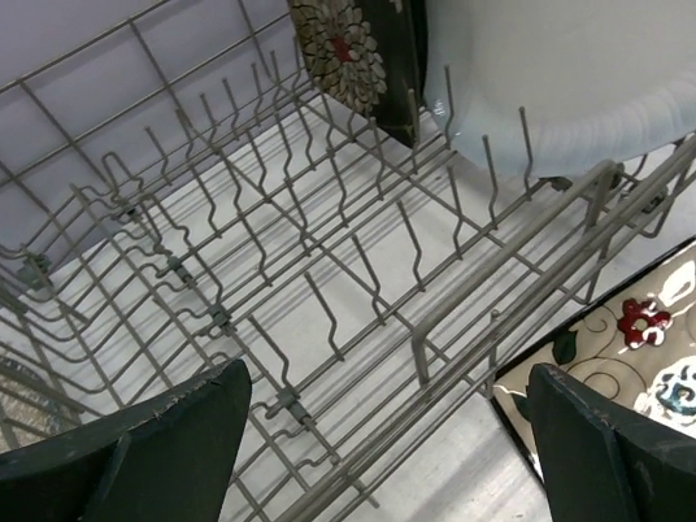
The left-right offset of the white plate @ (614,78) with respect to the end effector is fifteen centimetres to the right.
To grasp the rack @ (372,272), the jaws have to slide left.
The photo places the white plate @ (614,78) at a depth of thirty-five centimetres.
